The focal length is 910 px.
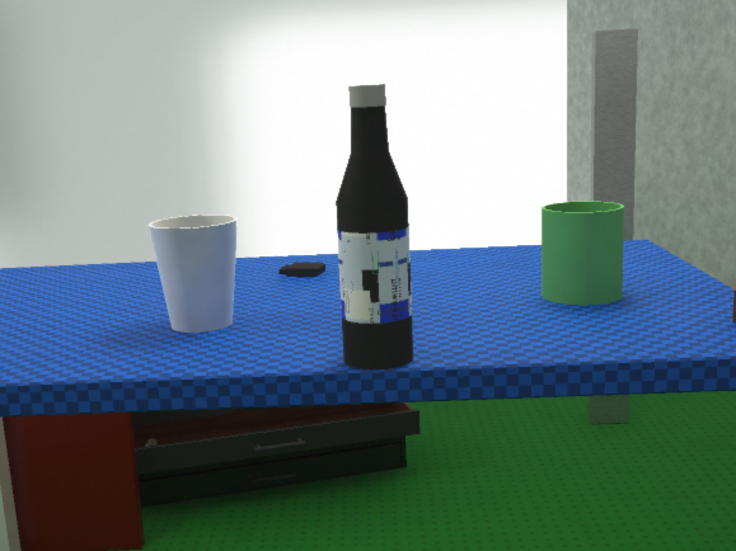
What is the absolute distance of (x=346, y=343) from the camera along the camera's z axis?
2.516 feet

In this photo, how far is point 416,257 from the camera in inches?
48.01

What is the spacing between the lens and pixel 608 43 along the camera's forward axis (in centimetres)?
267.6

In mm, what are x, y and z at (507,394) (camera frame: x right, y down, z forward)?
(116, 99, 759)

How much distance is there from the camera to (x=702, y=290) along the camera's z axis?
3.201ft

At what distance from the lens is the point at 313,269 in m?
1.119

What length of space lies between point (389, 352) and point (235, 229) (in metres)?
0.234

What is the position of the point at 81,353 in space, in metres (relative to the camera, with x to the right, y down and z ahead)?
(-0.267, 0.073, 0.837)

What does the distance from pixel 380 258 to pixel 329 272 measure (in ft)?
1.366

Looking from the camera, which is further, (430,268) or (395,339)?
(430,268)

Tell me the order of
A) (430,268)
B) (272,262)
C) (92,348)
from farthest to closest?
(272,262), (430,268), (92,348)

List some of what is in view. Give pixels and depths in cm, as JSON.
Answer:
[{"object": "bottle", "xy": [374, 243], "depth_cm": 73.2}, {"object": "mug", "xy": [582, 252], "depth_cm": 92.4}, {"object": "plug", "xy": [303, 269], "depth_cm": 112.2}]

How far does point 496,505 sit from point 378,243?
181.4 cm

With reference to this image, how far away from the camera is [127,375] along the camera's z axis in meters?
0.767

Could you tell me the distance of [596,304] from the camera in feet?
3.066

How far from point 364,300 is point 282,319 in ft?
0.672

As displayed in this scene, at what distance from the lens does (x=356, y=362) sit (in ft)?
2.495

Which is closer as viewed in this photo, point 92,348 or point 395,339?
point 395,339
